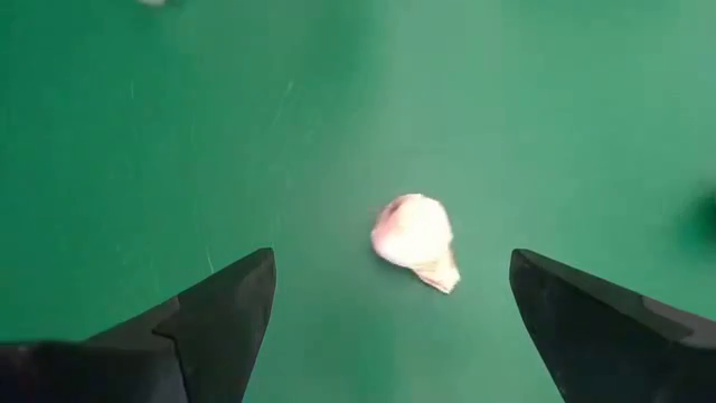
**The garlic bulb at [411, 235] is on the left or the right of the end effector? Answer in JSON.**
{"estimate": "right"}

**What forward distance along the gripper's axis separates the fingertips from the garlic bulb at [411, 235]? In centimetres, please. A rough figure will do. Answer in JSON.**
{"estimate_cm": 8}

